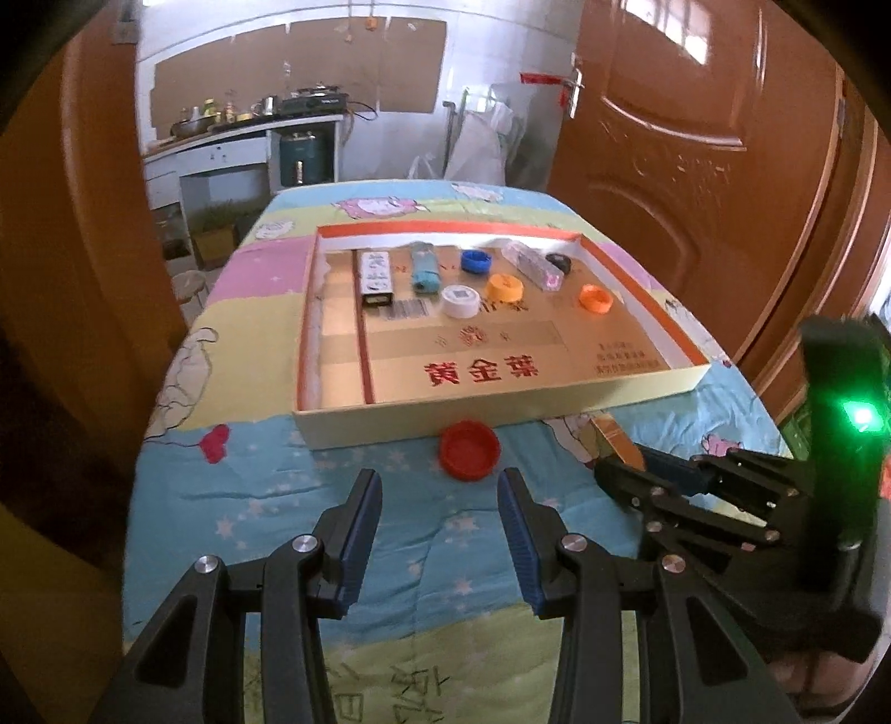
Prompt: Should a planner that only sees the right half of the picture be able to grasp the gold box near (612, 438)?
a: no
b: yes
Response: b: yes

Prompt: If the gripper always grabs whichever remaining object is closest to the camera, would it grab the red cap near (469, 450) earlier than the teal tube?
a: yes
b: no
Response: a: yes

